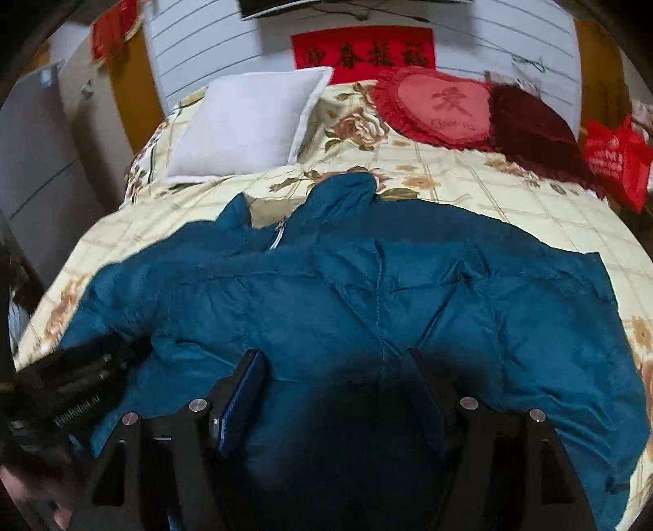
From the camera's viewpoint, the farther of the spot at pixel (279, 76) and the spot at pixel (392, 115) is the spot at pixel (392, 115).
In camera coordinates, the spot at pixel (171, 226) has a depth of 37.9 centimetres.
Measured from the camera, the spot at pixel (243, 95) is 47.2 centimetres away.
